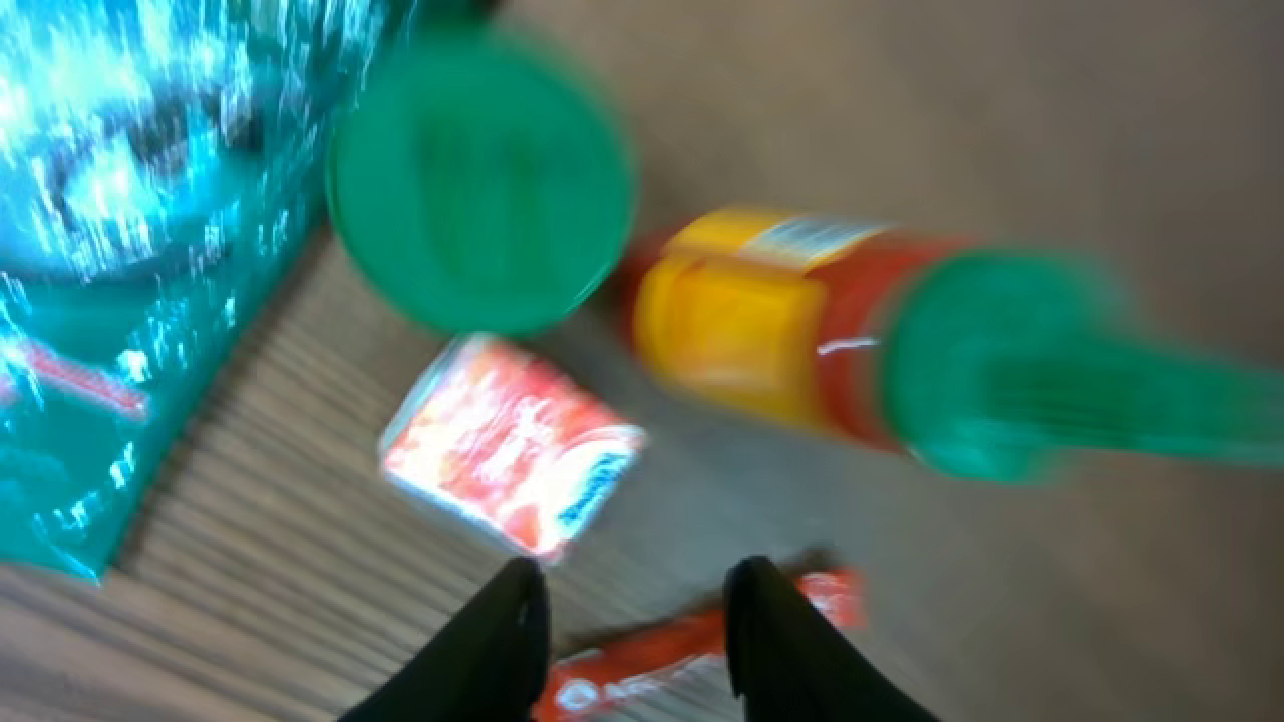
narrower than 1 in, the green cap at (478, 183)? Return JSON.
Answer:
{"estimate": false}
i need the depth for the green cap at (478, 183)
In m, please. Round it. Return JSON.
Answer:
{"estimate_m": 0.14}
